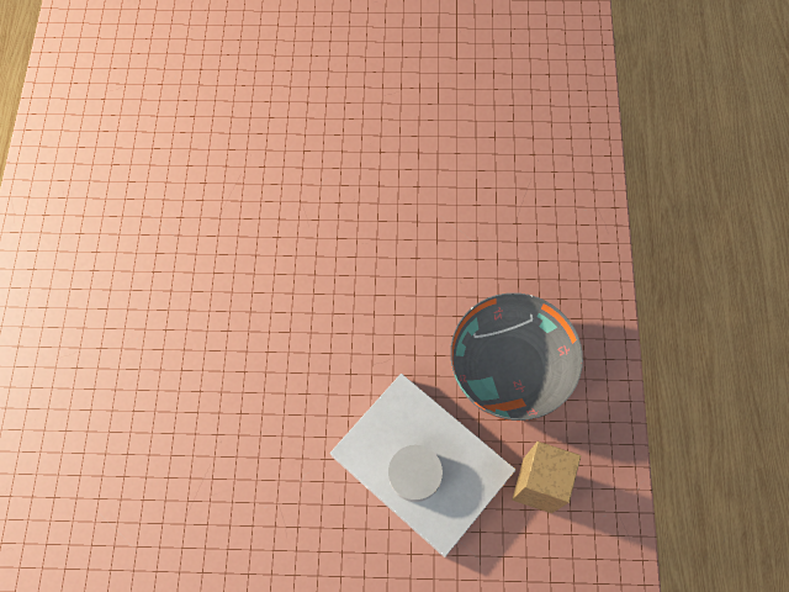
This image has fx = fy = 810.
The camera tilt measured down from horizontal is 69°.
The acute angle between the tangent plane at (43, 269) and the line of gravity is 90°.
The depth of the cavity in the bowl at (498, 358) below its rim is 4.4 centimeters.
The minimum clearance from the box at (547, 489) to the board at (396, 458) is 0.5 centimeters.
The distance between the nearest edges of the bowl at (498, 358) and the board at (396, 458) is 2.2 centimeters.
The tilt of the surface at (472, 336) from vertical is 43°.
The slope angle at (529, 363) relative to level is 0°.
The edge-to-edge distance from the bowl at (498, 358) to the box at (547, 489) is 2.7 centimeters.
